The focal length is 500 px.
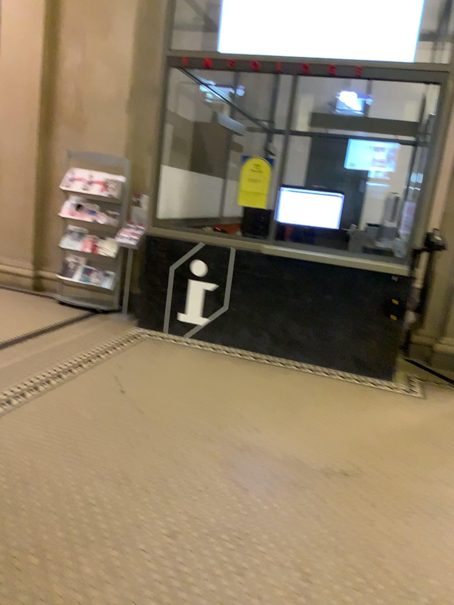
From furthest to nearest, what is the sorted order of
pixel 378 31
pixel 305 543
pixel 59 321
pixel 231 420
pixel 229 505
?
pixel 59 321, pixel 378 31, pixel 231 420, pixel 229 505, pixel 305 543

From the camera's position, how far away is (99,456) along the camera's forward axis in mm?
2555

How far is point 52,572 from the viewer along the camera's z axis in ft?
5.82

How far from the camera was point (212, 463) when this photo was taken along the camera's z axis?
8.61 feet

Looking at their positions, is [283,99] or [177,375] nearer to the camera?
[177,375]

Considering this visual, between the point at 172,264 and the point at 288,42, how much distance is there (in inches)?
88.7

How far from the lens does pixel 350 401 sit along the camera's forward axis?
3723 millimetres

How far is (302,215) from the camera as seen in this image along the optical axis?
4473mm

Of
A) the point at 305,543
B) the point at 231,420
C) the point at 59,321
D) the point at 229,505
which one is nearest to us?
the point at 305,543

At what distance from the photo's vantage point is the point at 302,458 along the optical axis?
9.16ft

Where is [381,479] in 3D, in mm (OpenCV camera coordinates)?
(824, 981, 2672)

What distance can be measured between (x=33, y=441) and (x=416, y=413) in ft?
8.57

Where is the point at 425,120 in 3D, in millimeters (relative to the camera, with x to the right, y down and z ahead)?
(1566, -1377, 3934)

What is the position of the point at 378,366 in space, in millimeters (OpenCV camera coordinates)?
(1285, 595, 4230)

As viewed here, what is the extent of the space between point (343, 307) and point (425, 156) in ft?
4.46

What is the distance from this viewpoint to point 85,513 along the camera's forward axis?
2.12 m

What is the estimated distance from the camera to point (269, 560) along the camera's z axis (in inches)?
77.4

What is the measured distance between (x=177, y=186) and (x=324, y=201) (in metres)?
1.47

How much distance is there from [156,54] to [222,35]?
643mm

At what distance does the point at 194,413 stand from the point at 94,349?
1.32 m

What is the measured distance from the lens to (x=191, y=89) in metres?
4.42

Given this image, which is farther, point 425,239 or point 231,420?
point 425,239

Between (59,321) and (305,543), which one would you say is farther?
(59,321)
